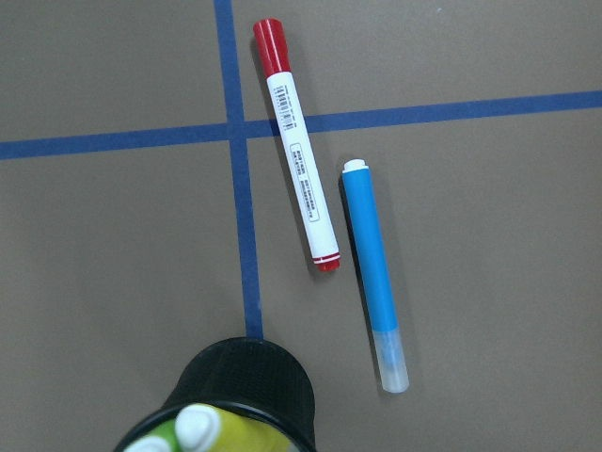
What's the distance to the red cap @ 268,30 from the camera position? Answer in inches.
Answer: 9.4
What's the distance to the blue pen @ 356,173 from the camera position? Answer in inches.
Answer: 9.5
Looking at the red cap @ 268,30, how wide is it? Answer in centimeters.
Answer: 1.5
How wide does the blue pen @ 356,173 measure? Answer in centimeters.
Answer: 1.4
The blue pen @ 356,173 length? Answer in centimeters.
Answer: 13.3
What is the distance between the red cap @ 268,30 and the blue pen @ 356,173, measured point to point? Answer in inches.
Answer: 3.6
